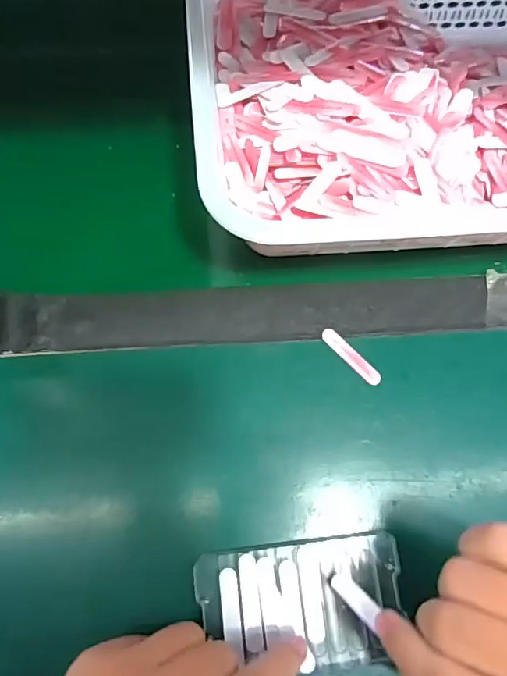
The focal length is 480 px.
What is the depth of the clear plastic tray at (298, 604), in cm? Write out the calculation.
Edges: (195, 602), (400, 574)
Actual size ≈ 12.1 cm
Size in pixels = √((400 − 195)² + (602 − 574)²) = 207 px
Depth = focal length × actual size / size in pixels = 480 × 12.1 / 207 = 28.1 cm
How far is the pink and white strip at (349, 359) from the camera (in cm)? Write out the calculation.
Edges: (323, 330), (379, 384)
Actual size ≈ 5.4 cm
Size in pixels = √((379 − 323)² + (384 − 330)²) = 78 px
Depth = focal length × actual size / size in pixels = 480 × 5.4 / 78 = 33.2 cm
